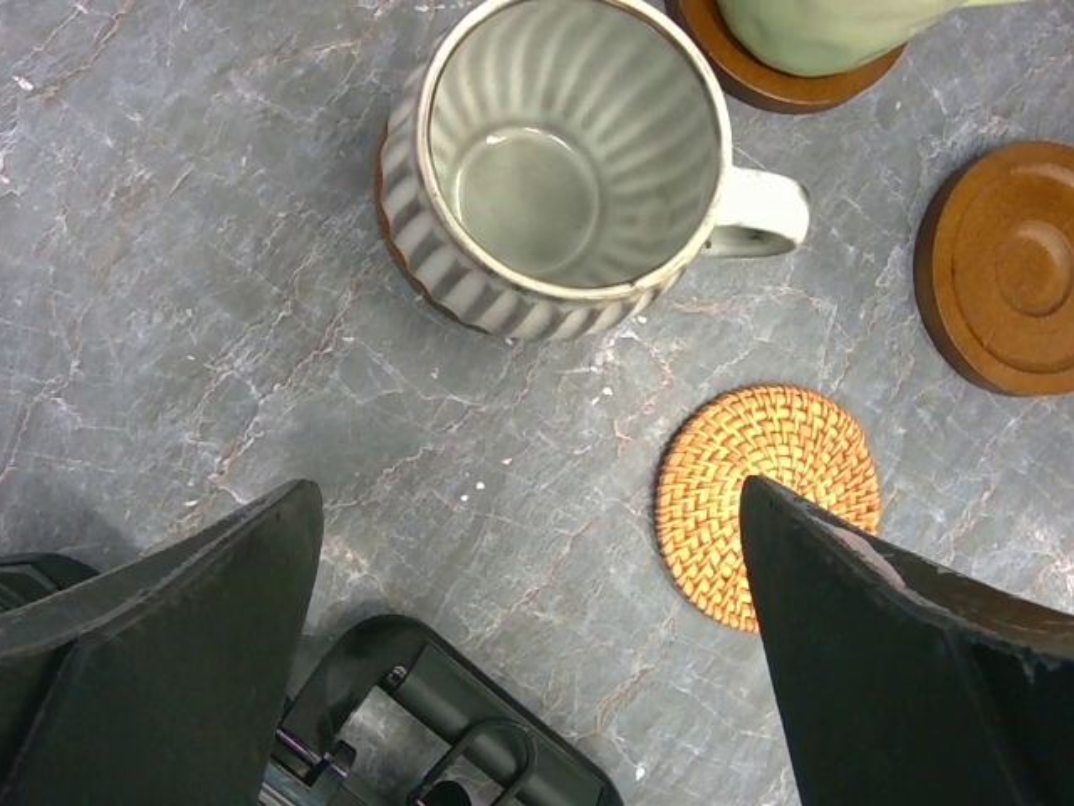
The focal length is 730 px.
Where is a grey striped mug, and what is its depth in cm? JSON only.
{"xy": [563, 185], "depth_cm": 26.5}
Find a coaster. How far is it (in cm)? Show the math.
Position in the image: (1031, 252)
Edges: (1031, 143), (1031, 395)
Size in pixels = 395 − 143 = 252 px
Actual size ≈ 10.7 cm
Distance = focal length × actual size ÷ size in pixels = 730 × 10.7 ÷ 252 = 31.0 cm
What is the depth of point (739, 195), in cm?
21.1
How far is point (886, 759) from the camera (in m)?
0.088
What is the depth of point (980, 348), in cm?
30.3
